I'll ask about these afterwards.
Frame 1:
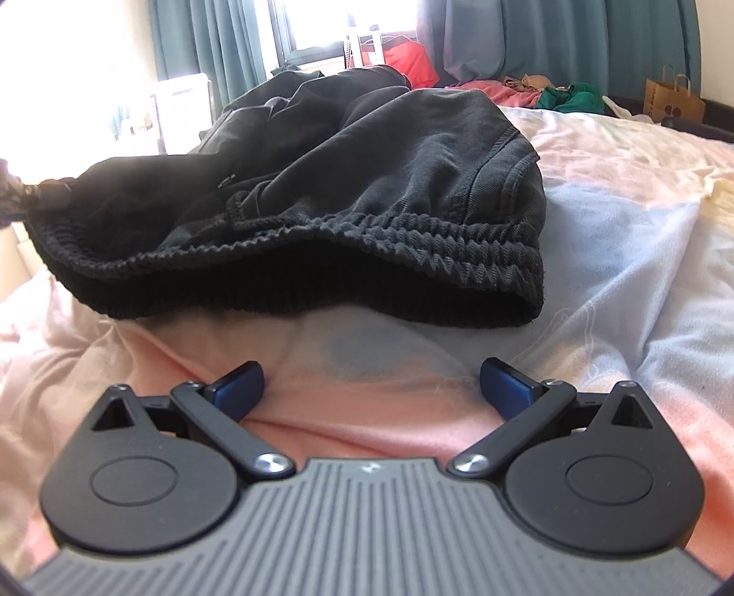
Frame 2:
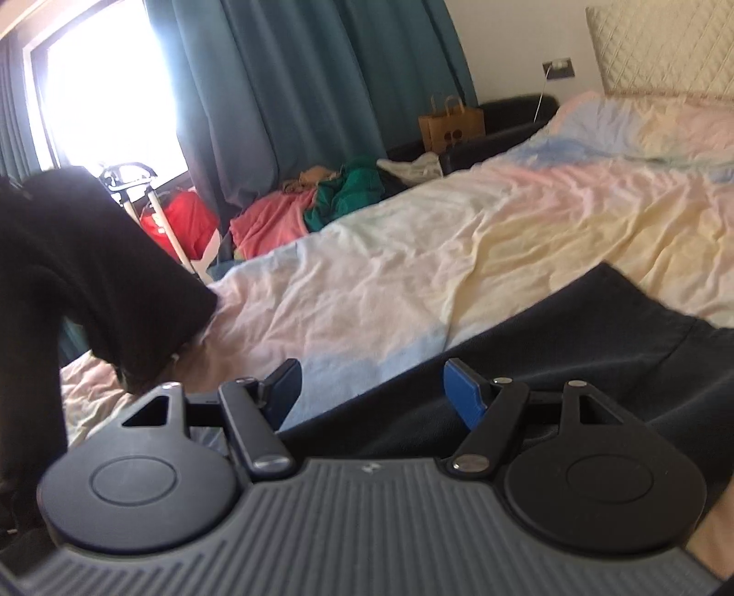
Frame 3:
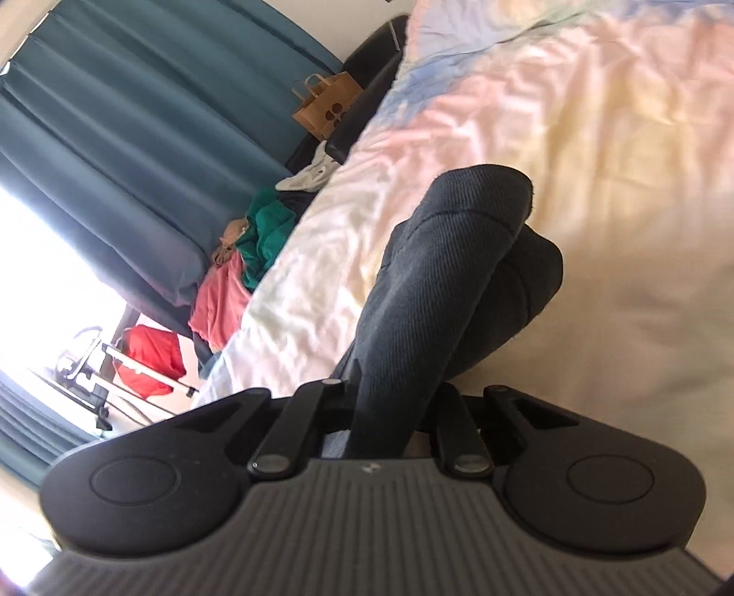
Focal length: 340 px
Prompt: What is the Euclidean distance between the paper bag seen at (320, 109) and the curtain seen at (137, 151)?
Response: It comes to 87.6 centimetres.

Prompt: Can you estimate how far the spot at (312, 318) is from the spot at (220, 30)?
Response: About 173.0 centimetres.

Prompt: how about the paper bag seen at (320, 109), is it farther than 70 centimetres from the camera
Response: Yes.

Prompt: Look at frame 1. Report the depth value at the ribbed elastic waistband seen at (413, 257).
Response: Looks like 15.0 centimetres.

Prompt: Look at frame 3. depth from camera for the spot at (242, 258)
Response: It's about 127.7 centimetres away.

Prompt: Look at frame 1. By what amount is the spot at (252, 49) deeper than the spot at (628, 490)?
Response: My estimate is 135.7 centimetres.

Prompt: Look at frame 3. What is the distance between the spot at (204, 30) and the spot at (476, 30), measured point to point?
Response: Roughly 151.2 centimetres.

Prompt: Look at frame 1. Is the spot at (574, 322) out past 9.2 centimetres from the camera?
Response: Yes.

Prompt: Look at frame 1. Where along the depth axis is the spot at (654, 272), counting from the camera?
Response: About 14.8 centimetres.

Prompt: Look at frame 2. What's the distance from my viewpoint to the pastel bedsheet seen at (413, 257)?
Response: About 48.9 centimetres.

